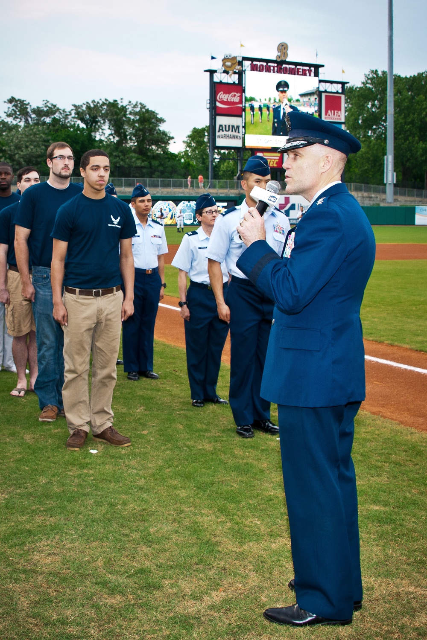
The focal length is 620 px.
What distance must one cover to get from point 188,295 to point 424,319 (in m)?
5.99

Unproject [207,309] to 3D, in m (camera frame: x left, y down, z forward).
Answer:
(0.06, -0.11, 6.62)

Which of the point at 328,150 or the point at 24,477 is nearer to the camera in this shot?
the point at 328,150

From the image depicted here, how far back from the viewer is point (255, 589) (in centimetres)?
316

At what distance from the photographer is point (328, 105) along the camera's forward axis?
49.8m

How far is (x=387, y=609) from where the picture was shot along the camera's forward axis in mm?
2998

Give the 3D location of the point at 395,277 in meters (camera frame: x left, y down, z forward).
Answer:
(-5.12, -1.19, 17.30)

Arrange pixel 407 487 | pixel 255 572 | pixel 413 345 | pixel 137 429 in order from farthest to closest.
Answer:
1. pixel 413 345
2. pixel 137 429
3. pixel 407 487
4. pixel 255 572

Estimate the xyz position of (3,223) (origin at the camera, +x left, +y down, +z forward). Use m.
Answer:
(2.25, -1.03, 6.58)

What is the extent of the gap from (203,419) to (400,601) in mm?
3170

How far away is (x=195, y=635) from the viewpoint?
9.11 ft

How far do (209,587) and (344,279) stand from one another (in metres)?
1.73

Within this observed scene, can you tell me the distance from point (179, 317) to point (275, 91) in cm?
4037

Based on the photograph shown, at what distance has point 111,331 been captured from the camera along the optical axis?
17.2 feet

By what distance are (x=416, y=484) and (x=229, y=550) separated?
5.39 feet

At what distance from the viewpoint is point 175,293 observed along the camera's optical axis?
565 inches

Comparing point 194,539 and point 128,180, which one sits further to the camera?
point 128,180

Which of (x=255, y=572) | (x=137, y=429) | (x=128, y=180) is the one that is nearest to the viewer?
(x=255, y=572)

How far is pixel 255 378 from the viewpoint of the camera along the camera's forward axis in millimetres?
5648

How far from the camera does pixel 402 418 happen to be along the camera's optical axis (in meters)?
5.93

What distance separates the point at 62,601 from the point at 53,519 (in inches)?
35.9

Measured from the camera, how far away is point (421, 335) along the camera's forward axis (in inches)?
381

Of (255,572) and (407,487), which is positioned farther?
(407,487)
